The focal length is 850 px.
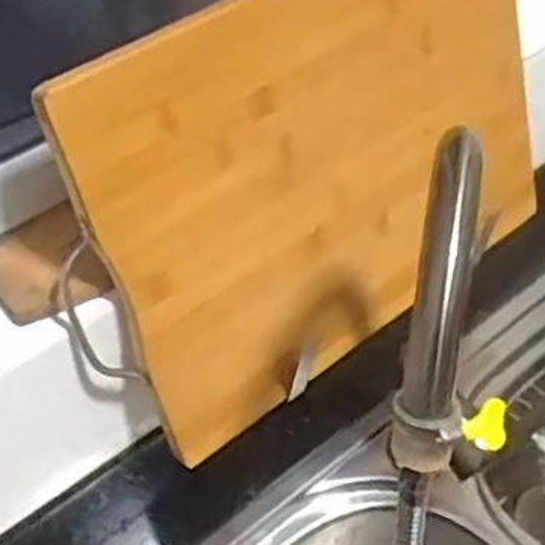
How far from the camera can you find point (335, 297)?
25.67 inches

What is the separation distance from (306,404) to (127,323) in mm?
253

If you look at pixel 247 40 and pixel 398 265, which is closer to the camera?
pixel 247 40

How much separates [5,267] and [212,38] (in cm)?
19.9

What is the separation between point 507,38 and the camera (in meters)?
0.69

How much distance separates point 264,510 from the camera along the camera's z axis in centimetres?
70.5

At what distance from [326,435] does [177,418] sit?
0.21 m

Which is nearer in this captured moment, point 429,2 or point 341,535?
point 429,2

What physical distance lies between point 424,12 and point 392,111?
0.07 m

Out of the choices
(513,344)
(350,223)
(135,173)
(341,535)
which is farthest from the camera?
(513,344)

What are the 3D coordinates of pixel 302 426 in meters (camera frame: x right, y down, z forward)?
(0.025, 0.135, 0.752)

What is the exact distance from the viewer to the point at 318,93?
580 mm

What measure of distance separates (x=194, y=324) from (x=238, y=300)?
0.04m

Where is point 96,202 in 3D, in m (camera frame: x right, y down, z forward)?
(-0.104, -0.041, 0.494)

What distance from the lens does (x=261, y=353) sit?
2.023ft

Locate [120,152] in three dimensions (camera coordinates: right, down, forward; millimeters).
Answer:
(-88, -70, 487)

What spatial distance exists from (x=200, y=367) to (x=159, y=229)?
0.11m

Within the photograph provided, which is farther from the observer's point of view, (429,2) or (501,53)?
(501,53)

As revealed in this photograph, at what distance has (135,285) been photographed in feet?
1.74

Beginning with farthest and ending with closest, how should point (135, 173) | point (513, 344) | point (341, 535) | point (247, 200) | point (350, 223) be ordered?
1. point (513, 344)
2. point (341, 535)
3. point (350, 223)
4. point (247, 200)
5. point (135, 173)

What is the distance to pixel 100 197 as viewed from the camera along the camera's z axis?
49.3cm

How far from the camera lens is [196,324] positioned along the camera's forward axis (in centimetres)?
56.8

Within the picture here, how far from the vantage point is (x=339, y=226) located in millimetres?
637
